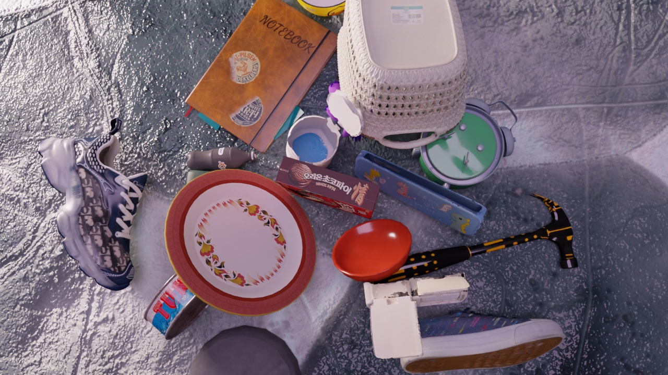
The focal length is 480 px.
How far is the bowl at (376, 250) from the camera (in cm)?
71.4
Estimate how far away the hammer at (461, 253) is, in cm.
73.2
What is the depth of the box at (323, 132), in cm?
70.6
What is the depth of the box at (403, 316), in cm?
65.4
